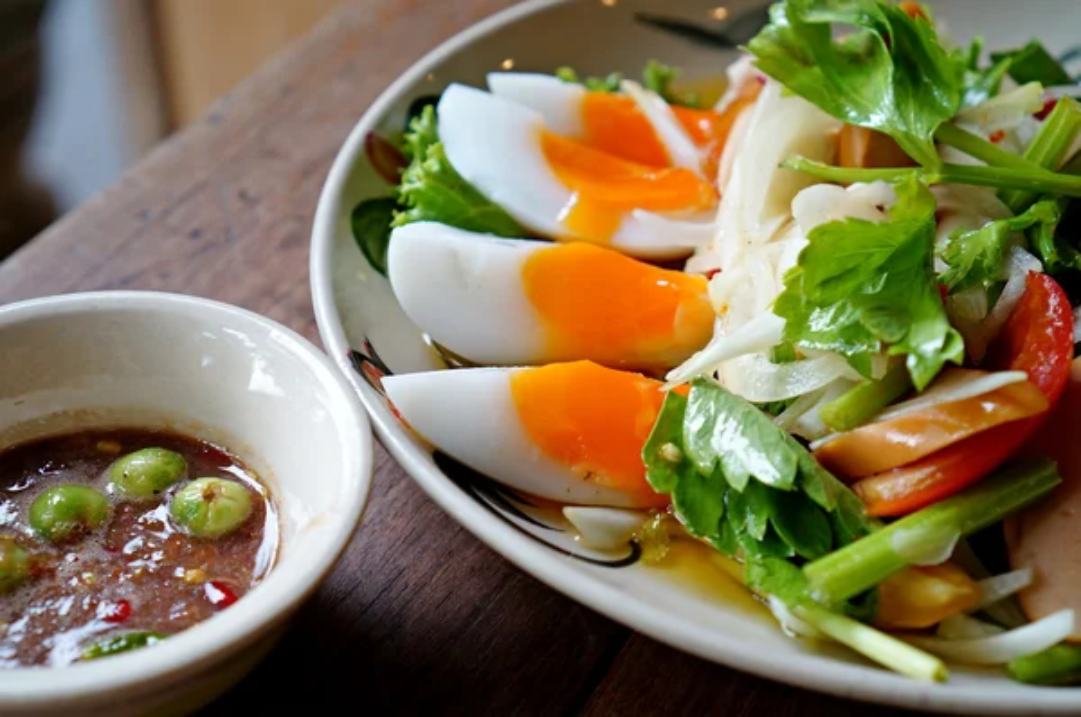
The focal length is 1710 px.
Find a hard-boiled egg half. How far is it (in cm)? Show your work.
Position in the image: (546, 301)
Opposite edges: (388, 272), (712, 326)
Apparent size = sqrt((712 - 388)^2 + (326 - 272)^2) = 328 px
Physical size ≈ 5.5 cm
Distance = focal length * physical size / apparent size = 1710 * 5.5 / 328 = 28.7 cm
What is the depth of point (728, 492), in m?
0.247
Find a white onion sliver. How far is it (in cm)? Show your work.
Position in the image: (1002, 642)
Opposite edges: (905, 640), (1072, 629)
Apparent size = sqrt((1072 - 905)^2 + (640 - 629)^2) = 167 px
Physical size ≈ 2.3 cm
Distance = focal length * physical size / apparent size = 1710 * 2.3 / 167 = 23.6 cm
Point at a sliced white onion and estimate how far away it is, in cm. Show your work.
Position in the image: (766, 172)
Opposite edges: (723, 267), (804, 99)
Apparent size = sqrt((804 - 723)^2 + (267 - 99)^2) = 187 px
Physical size ≈ 3.3 cm
Distance = focal length * physical size / apparent size = 1710 * 3.3 / 187 = 30.2 cm
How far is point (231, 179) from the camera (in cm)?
35.1
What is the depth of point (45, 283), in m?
0.318
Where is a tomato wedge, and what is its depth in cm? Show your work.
Position in the image: (990, 447)
Opposite edges: (901, 514), (1069, 299)
Apparent size = sqrt((1069 - 901)^2 + (514 - 299)^2) = 273 px
Physical size ≈ 3.9 cm
Distance = focal length * physical size / apparent size = 1710 * 3.9 / 273 = 24.4 cm
